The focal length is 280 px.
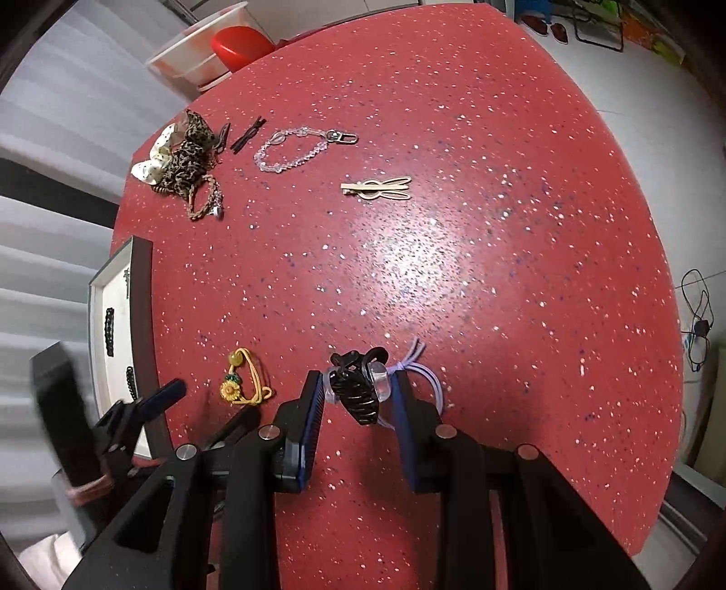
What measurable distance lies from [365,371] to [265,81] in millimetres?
416

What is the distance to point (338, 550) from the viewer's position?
7.46 inches

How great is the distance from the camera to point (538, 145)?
17.1 cm

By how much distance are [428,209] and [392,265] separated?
52mm

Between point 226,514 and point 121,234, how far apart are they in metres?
0.542

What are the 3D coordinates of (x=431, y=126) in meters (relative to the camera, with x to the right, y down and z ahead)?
(0.068, -0.162, 0.203)

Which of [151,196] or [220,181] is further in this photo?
[151,196]

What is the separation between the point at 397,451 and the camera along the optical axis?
7.36 inches

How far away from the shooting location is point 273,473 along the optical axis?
67 mm

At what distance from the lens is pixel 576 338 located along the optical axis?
0.153 metres

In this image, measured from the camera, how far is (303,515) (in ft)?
0.669

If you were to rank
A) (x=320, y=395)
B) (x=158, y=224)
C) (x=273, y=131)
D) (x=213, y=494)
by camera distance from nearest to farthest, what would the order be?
(x=213, y=494)
(x=320, y=395)
(x=273, y=131)
(x=158, y=224)

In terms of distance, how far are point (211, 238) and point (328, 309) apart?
0.544ft

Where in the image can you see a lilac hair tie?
(429, 375)

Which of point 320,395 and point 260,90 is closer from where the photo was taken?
point 320,395

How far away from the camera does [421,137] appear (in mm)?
205

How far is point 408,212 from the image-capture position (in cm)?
20.2

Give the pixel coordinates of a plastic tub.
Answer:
(200, 50)

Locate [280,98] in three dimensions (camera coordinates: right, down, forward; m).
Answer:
(-0.094, -0.265, 0.268)
